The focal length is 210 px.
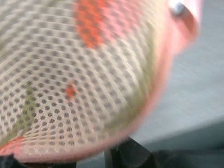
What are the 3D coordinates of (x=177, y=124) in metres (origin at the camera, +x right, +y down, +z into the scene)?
(0.052, 0.033, 0.174)

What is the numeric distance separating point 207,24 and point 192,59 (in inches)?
1.04

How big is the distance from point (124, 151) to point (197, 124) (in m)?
0.112

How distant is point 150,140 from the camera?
17.3 centimetres

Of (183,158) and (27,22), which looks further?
(27,22)

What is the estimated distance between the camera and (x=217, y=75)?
0.171m

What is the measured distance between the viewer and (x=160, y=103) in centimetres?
16.8

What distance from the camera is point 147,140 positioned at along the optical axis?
0.566 ft

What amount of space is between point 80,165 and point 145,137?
5.9cm

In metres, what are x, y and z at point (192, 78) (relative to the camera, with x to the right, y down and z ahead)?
(0.061, -0.004, 0.168)

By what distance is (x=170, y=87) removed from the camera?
167 millimetres

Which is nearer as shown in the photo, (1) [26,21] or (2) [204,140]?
(1) [26,21]

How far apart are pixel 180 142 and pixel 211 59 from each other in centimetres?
7.1

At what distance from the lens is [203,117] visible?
176mm

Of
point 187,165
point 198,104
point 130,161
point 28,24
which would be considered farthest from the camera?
point 198,104

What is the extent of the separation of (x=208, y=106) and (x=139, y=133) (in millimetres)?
59

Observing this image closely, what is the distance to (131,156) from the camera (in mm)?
80

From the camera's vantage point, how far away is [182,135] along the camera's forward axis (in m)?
0.178

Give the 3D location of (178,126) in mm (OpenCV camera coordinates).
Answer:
(53, 34, 174)

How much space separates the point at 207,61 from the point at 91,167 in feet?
0.414

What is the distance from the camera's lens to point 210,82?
17.1cm

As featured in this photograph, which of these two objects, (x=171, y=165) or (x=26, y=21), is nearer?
(x=171, y=165)

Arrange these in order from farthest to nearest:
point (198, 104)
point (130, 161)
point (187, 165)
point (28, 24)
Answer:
point (198, 104)
point (28, 24)
point (130, 161)
point (187, 165)
